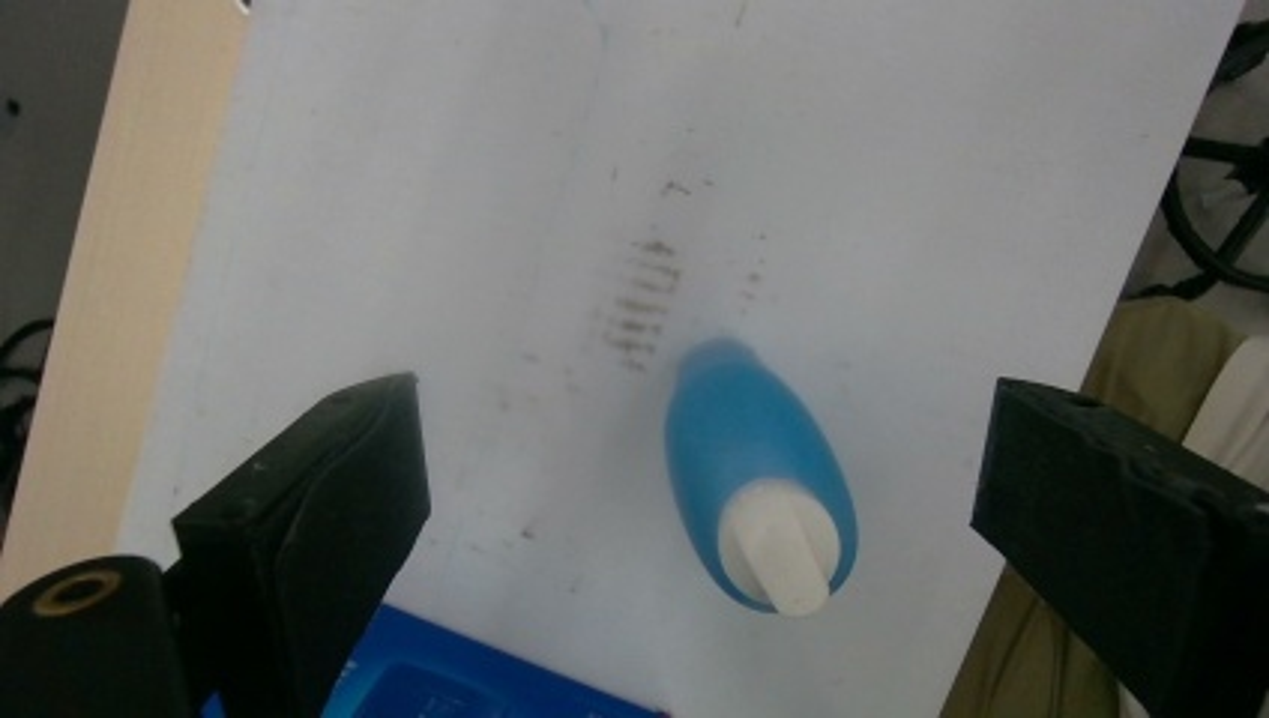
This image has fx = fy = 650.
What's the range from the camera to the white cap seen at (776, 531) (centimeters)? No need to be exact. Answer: I'd estimate 17 cm.
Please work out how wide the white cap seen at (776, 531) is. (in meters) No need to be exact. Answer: Just about 0.03 m.
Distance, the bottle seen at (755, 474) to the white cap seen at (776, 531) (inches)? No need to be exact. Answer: Straight line: 1 in.
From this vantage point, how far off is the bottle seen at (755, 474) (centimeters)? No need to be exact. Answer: The depth is 19 cm.
